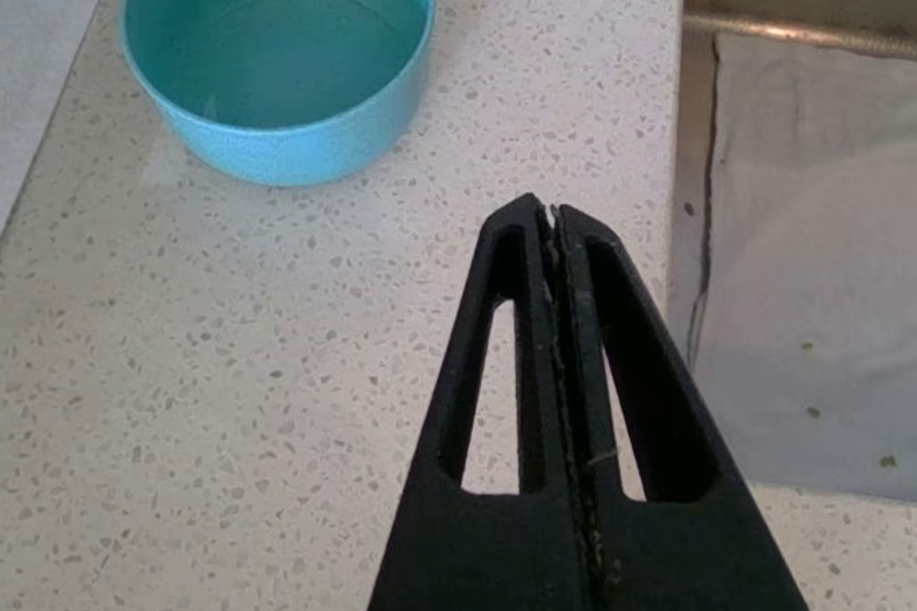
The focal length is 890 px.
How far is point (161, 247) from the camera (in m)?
0.328
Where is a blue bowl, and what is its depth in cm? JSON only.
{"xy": [276, 10], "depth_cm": 35.1}
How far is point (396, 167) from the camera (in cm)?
34.4
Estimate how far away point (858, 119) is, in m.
0.584
